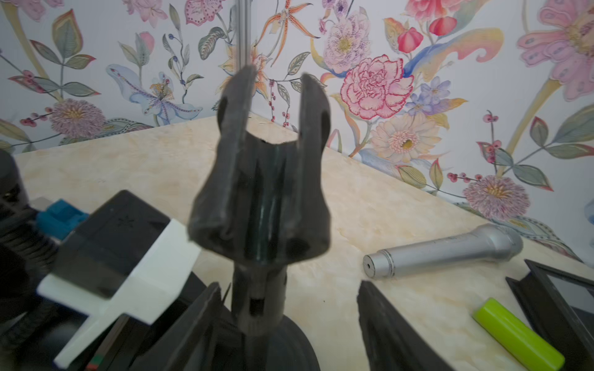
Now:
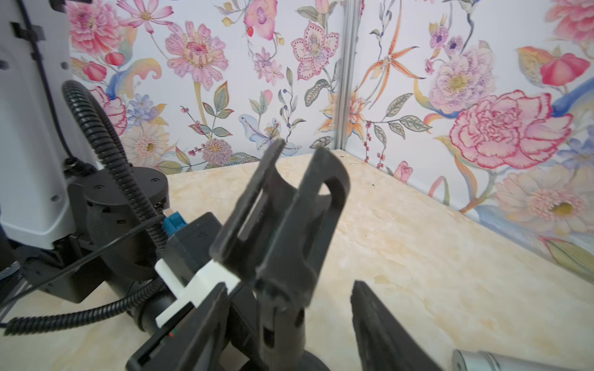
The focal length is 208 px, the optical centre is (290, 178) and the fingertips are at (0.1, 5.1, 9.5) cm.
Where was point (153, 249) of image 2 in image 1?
[15, 267]
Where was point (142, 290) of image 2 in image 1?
[11, 332]
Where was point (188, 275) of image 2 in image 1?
[114, 282]
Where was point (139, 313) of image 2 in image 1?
[14, 364]
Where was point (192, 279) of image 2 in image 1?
[123, 284]
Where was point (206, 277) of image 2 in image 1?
[149, 274]
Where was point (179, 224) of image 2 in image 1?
[71, 216]
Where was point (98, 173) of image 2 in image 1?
out of view
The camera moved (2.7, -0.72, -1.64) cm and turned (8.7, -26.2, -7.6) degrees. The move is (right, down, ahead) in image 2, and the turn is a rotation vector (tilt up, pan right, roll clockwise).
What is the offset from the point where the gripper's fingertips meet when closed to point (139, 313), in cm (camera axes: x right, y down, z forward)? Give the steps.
In image 1: (14, 364)
Lens distortion: small, but non-square pixels can throw off triangulation
Estimated depth ≈ 17.7 cm
Right of the camera ≈ -12.8 cm
Down from the camera ≈ 10.8 cm
From the fingertips = (right, down, depth) - fingertips = (-12.8, 10.8, 17.7) - (0.1, 5.1, 9.5) = (-12.9, 5.7, 8.2) cm
Between the fingers? no
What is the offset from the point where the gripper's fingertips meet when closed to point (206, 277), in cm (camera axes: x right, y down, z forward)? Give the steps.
In image 1: (149, 274)
Lens distortion: small
Without the rotation = (149, 274) rotated by (-8.7, 26.2, 7.6) degrees = (245, 281)
Disparity in x = 245 - 206 = 39 px
Pixels from centre = 245 - 290 = -45 px
Depth = (focal length · move right - pixels from centre · move ahead) / disparity = (208 · 2.7 - (-45) · (-1.64)) / 39 = (561.6 - 73.8) / 39 = 487.8 / 39 = 12.5 cm
Right of the camera ≈ -5.0 cm
Down from the camera ≈ 5.6 cm
From the fingertips = (right, down, depth) - fingertips = (-5.0, 5.6, 12.5) - (0.1, 5.1, 9.5) = (-5.1, 0.5, 3.0) cm
Between the fingers? no
